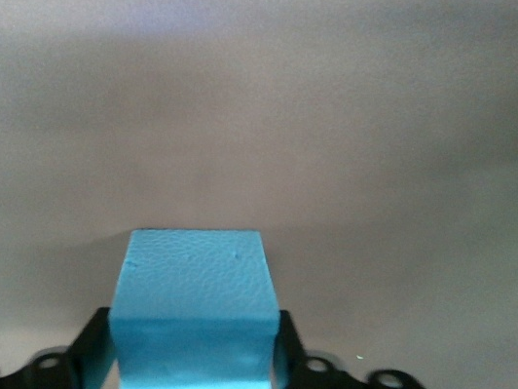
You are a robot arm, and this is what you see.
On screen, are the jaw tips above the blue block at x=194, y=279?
no

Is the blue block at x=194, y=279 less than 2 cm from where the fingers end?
no

